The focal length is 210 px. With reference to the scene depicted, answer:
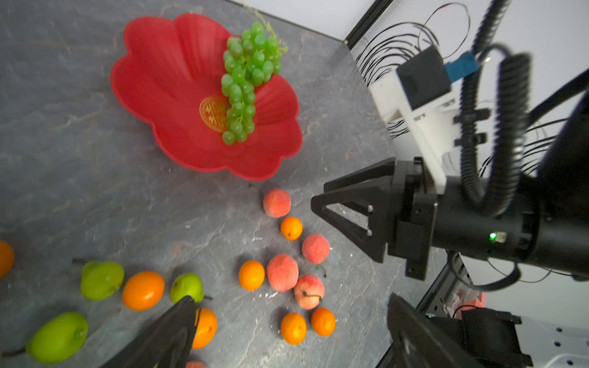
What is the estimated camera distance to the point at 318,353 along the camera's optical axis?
0.289 metres

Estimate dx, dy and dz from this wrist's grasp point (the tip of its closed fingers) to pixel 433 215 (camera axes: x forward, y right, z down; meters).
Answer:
(0.038, 0.092, -0.033)

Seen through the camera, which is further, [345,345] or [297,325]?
[345,345]

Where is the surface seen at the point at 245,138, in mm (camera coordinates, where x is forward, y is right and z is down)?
(326, -73, -71)

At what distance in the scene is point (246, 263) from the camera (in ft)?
0.849

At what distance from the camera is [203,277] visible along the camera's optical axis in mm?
244

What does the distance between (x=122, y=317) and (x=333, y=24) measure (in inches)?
31.33

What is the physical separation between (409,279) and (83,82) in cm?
63.1

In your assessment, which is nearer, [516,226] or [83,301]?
[516,226]

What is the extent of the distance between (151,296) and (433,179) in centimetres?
25.9

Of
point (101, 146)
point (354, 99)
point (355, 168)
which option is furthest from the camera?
point (354, 99)

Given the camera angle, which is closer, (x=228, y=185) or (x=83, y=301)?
(x=83, y=301)

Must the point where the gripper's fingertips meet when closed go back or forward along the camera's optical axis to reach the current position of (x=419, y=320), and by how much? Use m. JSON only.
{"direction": "back", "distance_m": 0.021}

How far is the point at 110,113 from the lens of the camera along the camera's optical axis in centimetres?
24.9

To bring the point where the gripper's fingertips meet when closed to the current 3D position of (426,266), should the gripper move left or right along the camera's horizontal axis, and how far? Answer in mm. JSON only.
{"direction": "right", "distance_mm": 96}

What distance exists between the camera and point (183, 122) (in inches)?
11.47

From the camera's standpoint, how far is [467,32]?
1.708ft

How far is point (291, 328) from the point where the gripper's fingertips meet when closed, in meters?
0.196

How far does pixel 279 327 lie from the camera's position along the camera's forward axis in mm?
272

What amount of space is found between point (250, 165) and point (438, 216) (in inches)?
8.93

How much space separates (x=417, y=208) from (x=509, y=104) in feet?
0.218

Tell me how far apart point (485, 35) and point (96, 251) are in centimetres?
35.0

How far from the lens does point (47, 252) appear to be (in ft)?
0.606

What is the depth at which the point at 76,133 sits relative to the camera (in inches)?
8.85

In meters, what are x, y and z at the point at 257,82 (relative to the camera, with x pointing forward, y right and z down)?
(0.332, -0.055, -0.155)

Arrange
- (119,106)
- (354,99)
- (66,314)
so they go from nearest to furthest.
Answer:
(66,314) < (119,106) < (354,99)

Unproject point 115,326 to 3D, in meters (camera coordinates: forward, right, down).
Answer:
(0.192, -0.165, 0.123)
